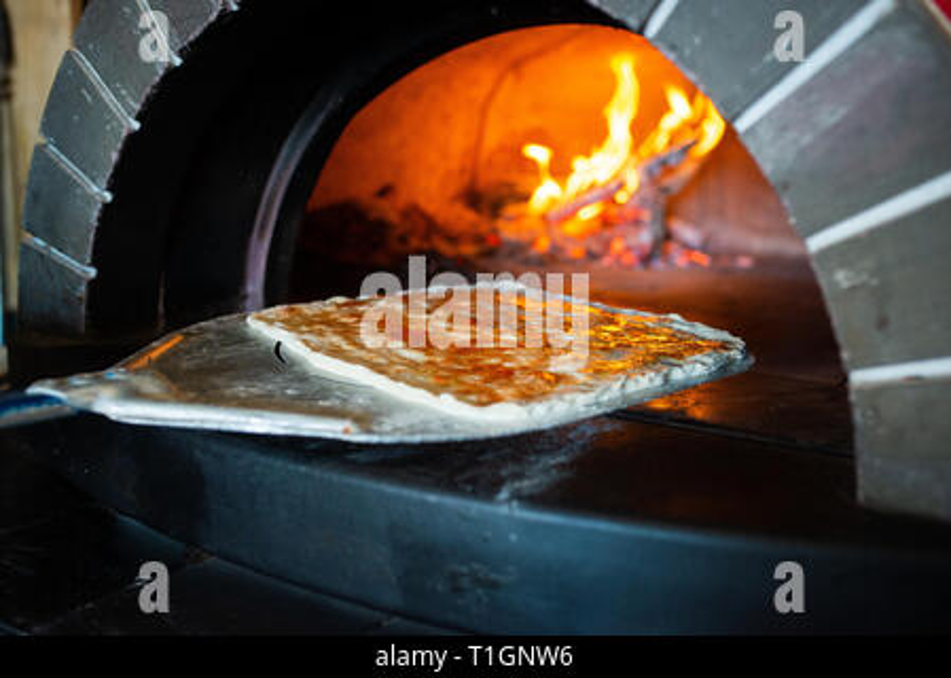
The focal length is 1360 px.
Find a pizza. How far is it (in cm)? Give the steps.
Position in the image: (503, 350)
Opposite edges: (248, 320), (744, 363)
Apparent size = sqrt((744 - 248)^2 + (363 - 320)^2) = 498 px
Actual size ≈ 36.9 cm
Depth = focal length * actual size / apparent size = 1360 * 36.9 / 498 = 100.8 cm
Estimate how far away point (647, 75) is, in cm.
159.3
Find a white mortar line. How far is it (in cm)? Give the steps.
Position in the image: (104, 90)
Opposite edges: (73, 49), (136, 130)
Apparent size = sqrt((136 - 73)^2 + (130 - 49)^2) = 103 px
Actual size ≈ 8.0 cm
Depth = focal length * actual size / apparent size = 1360 * 8.0 / 103 = 105.6 cm
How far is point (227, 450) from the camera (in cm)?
93.2
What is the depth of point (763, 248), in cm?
163.4
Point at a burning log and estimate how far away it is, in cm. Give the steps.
Position in the image: (619, 183)
Opposite edges: (545, 219), (695, 143)
Apparent size = sqrt((695 - 545)^2 + (219 - 143)^2) = 168 px
Actual size ≈ 19.4 cm
Depth = focal length * actual size / apparent size = 1360 * 19.4 / 168 = 157.0 cm
